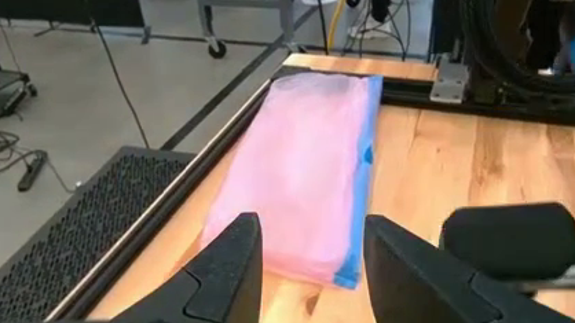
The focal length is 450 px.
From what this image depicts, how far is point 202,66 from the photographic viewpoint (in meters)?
2.86

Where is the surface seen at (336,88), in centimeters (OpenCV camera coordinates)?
(8.3, -12.5, 76.9)

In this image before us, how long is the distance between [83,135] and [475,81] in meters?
2.12

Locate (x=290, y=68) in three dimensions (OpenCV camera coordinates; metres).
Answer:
(0.006, -0.188, 0.898)

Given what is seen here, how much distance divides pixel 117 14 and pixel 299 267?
11.270 feet

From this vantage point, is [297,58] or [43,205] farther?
[43,205]

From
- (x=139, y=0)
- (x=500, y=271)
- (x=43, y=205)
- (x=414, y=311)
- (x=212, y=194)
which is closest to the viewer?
(x=414, y=311)

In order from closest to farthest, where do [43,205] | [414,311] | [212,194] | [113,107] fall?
[414,311] → [212,194] → [43,205] → [113,107]

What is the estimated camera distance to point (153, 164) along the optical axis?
1.03 m

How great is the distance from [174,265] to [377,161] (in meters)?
0.32

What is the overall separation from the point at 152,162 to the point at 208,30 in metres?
2.03

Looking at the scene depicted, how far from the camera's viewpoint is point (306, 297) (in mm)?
478

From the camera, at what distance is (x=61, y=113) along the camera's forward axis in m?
2.52

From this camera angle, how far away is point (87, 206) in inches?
36.74

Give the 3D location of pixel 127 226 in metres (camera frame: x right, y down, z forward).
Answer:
(-0.315, 0.127, 0.866)

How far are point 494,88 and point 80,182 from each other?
1.81 m

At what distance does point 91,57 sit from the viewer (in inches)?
125.06

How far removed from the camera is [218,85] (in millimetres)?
2605

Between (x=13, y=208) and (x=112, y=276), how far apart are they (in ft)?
5.52

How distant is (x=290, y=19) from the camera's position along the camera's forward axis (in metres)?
2.67

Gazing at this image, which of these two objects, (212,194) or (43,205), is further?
(43,205)

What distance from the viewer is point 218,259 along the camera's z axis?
7.9 centimetres

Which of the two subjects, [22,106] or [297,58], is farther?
[22,106]
